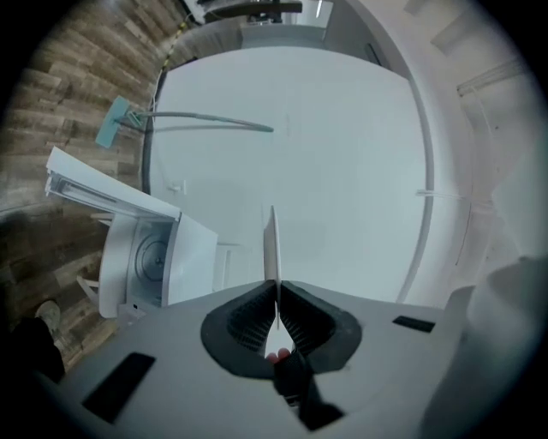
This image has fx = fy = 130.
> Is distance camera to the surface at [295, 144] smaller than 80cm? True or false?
True.
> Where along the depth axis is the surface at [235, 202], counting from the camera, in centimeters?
67.2cm.
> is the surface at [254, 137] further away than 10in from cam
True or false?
True.
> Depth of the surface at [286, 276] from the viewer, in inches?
29.5in.
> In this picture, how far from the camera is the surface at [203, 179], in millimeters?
652mm.
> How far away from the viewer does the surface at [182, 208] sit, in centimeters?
68.1cm.
